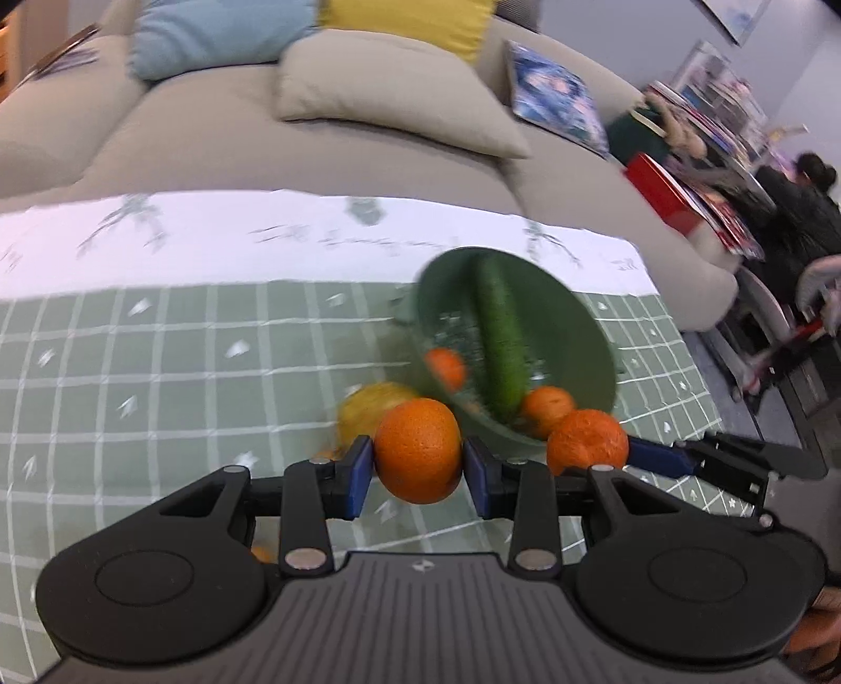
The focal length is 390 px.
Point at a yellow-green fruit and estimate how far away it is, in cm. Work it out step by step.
Pixel: (368, 407)
Edge pixels: (336, 437), (398, 383)
Apparent size = √((398 - 336)² + (437 - 383)²) = 82 px
True size ≈ 5.8 cm
Distance = focal length × true size / apparent size = 390 × 5.8 / 82 = 27.6 cm
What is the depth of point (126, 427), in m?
0.23
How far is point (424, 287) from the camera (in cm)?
32.4
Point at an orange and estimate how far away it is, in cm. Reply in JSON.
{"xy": [418, 449], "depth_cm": 13.4}
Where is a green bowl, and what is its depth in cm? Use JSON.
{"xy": [567, 305], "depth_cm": 37.7}
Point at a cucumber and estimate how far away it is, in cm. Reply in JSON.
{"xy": [499, 337], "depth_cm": 33.4}
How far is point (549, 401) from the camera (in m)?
0.32
